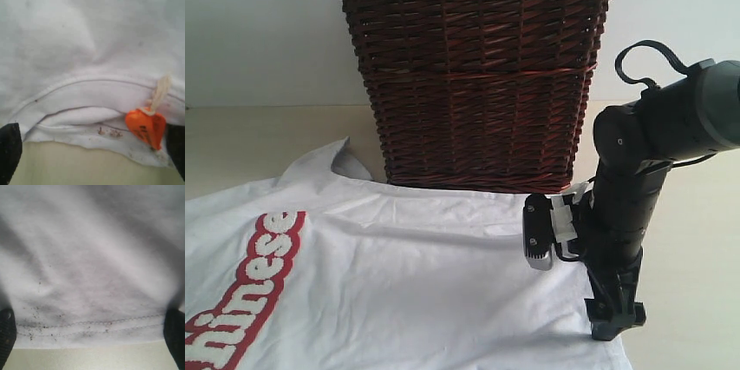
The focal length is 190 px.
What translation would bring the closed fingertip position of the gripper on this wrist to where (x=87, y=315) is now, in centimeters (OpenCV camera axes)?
(-0.3, -0.4, 0.1)

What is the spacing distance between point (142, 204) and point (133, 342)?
0.08 m

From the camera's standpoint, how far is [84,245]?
10.4 cm

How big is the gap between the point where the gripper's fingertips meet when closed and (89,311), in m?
0.007

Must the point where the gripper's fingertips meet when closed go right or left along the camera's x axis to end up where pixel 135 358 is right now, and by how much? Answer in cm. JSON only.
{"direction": "right", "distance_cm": 3.0}

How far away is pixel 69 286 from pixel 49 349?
5.1 cm

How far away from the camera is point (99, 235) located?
0.10 meters

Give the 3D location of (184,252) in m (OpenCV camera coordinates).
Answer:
(0.048, -0.013, 0.102)

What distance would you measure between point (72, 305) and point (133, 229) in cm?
5.8

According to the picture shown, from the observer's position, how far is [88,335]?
0.411 ft

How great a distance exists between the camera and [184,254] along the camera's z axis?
0.335 feet

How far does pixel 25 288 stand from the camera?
0.11 meters

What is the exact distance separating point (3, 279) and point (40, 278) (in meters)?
0.02

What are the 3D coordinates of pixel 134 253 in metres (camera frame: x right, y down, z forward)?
(0.023, -0.013, 0.103)

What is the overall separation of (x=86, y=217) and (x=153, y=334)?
8.2 centimetres

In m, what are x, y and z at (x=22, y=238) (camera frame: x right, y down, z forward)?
(-0.037, -0.021, 0.100)

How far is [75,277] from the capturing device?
0.368ft

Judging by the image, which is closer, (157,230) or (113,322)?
(157,230)

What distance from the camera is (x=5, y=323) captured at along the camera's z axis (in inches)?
4.15

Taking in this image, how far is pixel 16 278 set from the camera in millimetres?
110

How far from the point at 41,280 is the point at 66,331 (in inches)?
1.52

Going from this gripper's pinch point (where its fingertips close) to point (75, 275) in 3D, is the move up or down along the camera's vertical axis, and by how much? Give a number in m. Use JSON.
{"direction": "up", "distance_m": 0.030}

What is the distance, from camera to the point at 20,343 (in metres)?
0.13

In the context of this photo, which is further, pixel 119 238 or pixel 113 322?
pixel 113 322
